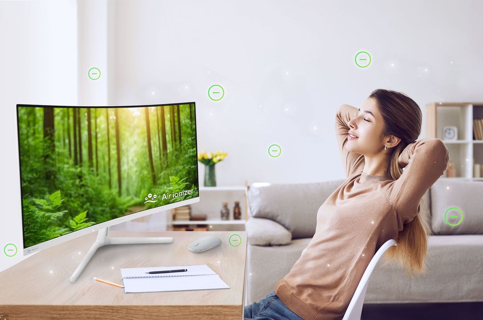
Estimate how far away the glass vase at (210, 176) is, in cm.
347.7
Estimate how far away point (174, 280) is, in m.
0.929
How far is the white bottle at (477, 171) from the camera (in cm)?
355.7
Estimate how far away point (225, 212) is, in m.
3.510
